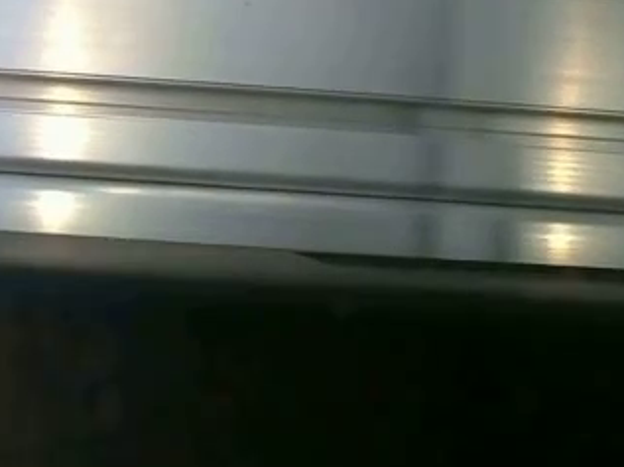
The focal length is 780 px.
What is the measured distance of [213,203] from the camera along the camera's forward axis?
19.9 cm

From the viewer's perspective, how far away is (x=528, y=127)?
203 millimetres

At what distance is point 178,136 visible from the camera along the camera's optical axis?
198mm

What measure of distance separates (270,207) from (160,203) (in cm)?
2.8

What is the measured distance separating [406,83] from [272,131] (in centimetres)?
3.6

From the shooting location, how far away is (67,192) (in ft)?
0.646

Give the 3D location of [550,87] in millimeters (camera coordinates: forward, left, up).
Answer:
(201, -61, 38)

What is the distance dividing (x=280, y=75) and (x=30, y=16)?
65mm

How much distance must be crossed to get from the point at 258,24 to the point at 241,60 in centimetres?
1.0

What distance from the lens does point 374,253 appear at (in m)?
0.202

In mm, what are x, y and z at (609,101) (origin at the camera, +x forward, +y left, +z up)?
(202, -77, 34)

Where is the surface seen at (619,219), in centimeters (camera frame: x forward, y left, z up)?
(20.5, -8.0, 0.4)

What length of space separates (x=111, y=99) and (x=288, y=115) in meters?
0.045

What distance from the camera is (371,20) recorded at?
19.8 centimetres

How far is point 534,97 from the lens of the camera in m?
0.201

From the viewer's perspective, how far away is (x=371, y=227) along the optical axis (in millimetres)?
202

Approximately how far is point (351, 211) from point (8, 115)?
9.0 centimetres

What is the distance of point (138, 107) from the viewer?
0.198 metres
